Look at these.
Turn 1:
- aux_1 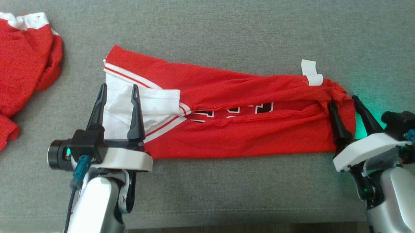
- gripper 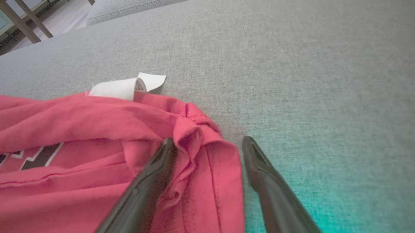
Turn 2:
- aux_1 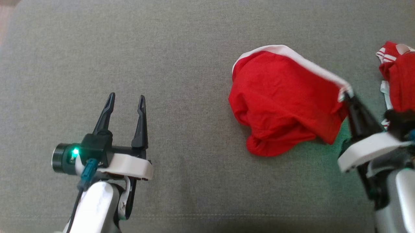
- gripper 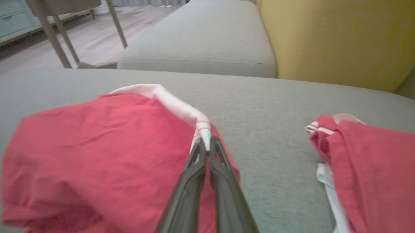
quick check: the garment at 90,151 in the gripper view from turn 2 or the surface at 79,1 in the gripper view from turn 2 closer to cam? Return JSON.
{"estimate": "garment at 90,151 in the gripper view from turn 2"}

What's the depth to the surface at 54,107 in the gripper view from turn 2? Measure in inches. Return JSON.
{"estimate_in": 11.4}

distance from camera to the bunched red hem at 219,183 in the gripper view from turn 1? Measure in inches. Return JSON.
{"estimate_in": 3.4}

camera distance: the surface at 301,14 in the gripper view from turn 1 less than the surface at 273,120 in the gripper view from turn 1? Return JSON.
{"estimate": false}

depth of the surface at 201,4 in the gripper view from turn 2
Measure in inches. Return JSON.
{"estimate_in": 45.5}

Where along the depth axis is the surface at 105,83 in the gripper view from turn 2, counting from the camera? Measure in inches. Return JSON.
{"estimate_in": 14.0}

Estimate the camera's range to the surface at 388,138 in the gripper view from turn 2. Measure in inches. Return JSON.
{"estimate_in": 6.7}

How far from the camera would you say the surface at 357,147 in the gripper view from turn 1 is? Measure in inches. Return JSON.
{"estimate_in": 3.4}

